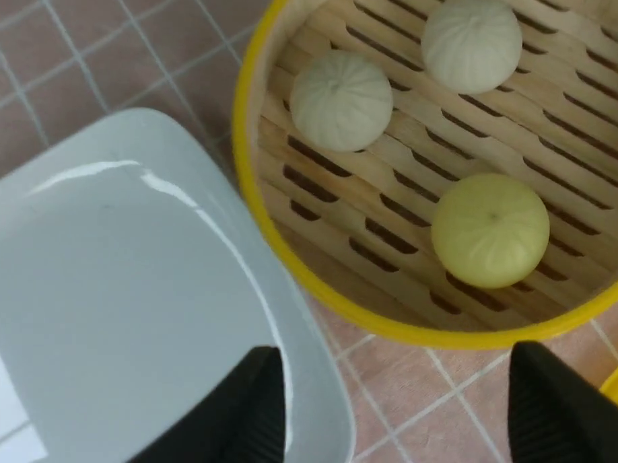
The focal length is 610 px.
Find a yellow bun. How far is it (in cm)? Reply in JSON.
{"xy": [490, 229], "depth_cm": 26.6}
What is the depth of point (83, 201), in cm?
33.7
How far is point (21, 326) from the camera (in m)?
0.328
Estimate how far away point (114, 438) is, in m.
0.315
